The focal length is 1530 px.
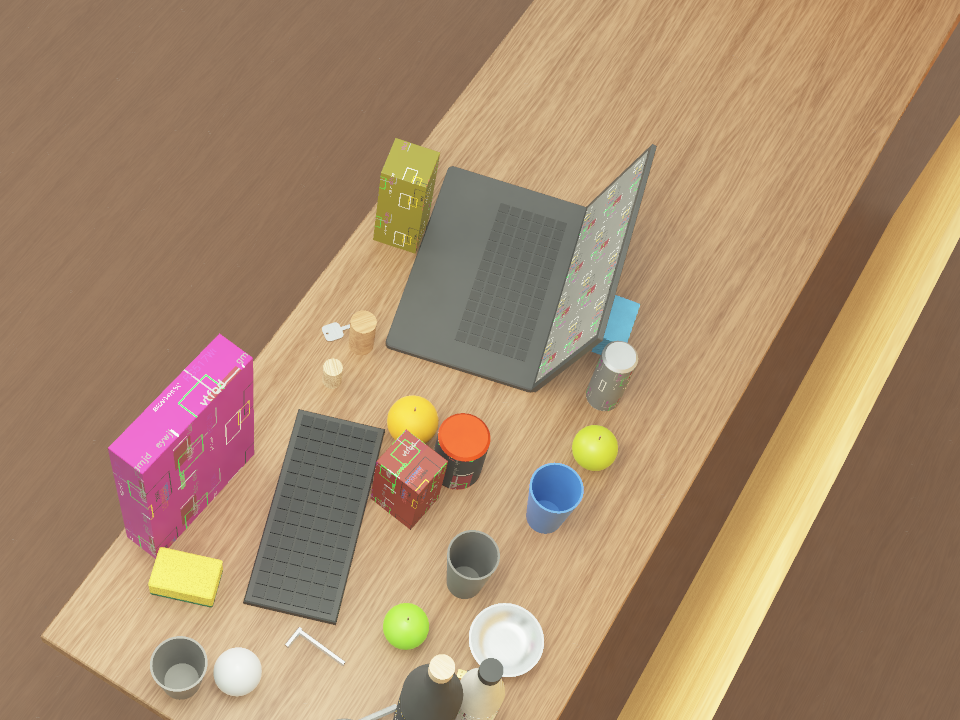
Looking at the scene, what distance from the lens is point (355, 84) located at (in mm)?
3461

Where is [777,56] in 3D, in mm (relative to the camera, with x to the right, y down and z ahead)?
(519, -530, 2665)

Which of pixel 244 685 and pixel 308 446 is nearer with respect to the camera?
pixel 244 685

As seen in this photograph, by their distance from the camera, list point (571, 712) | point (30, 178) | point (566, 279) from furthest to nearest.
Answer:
point (30, 178)
point (571, 712)
point (566, 279)

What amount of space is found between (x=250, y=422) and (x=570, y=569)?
0.499 m

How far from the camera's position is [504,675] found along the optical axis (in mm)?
2064

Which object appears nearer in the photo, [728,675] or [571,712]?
[728,675]

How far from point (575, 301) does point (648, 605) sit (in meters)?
0.912

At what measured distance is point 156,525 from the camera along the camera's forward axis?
2.006 m

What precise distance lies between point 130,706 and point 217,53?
1.493m

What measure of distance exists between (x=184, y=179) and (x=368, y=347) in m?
1.175

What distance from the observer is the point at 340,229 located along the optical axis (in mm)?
3278

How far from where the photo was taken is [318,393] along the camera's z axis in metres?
2.252

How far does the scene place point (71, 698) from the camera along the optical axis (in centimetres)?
274.8

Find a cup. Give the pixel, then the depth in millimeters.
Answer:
(552, 495), 2198 millimeters

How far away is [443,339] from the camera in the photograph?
2307 millimetres

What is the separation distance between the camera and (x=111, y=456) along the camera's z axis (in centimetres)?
186.7

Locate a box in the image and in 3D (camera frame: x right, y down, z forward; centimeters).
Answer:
[619,322], at (21.1, -5.7, 231.4)

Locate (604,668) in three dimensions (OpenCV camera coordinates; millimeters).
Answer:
(236, 586, 2898)
